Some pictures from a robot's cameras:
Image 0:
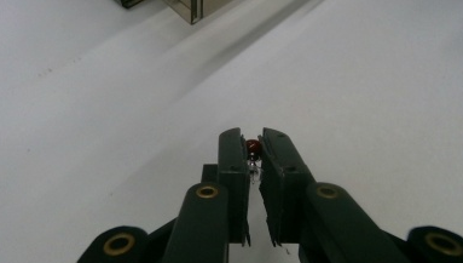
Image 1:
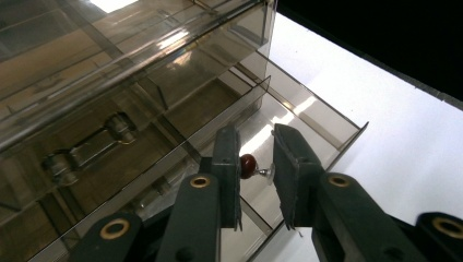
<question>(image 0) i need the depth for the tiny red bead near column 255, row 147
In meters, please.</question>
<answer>0.097 metres</answer>
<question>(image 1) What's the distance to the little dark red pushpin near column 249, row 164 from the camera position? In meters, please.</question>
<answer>0.092 metres</answer>
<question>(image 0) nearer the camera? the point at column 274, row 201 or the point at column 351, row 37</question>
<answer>The point at column 274, row 201</answer>
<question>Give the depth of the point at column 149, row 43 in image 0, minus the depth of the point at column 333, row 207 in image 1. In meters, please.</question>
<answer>0.117 metres</answer>
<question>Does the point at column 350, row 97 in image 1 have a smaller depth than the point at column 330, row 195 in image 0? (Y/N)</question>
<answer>N</answer>
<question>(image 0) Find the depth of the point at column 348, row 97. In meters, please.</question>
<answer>0.166 metres</answer>
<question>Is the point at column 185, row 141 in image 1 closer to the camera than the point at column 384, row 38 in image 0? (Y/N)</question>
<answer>Y</answer>
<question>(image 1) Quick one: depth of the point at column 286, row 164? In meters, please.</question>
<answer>0.082 metres</answer>
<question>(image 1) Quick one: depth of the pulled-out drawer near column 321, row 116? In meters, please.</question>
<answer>0.145 metres</answer>
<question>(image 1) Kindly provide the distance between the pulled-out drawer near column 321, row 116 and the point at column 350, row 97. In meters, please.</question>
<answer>0.098 metres</answer>
